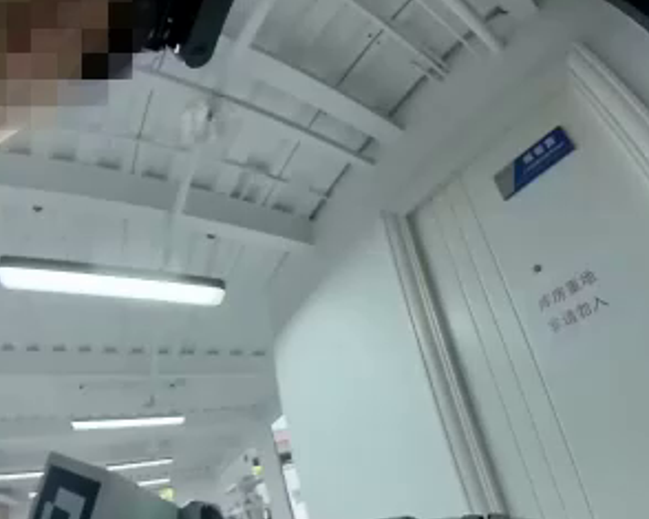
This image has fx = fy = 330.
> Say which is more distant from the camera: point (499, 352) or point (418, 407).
point (418, 407)
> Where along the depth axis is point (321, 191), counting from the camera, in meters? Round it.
about 2.1 m
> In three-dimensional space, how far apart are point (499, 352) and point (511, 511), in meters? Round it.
about 0.5 m
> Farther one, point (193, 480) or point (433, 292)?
point (193, 480)
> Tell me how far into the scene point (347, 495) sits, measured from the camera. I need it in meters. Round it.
about 1.4 m
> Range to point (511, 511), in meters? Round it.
about 0.7 m
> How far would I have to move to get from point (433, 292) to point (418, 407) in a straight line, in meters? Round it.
about 0.4 m
